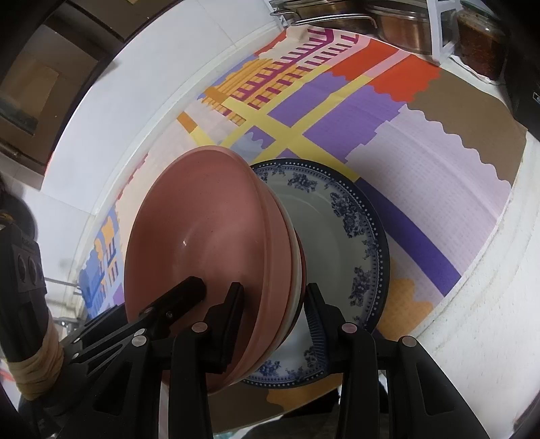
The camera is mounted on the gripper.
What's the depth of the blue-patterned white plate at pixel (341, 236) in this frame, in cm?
About 16.2 cm from the camera.

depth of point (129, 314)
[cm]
11.5 cm from the camera.

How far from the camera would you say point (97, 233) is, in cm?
Roughly 44.1 cm from the viewpoint.

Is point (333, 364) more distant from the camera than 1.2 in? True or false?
true

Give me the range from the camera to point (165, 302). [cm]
About 11.0 cm.

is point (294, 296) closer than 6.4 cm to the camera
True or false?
false

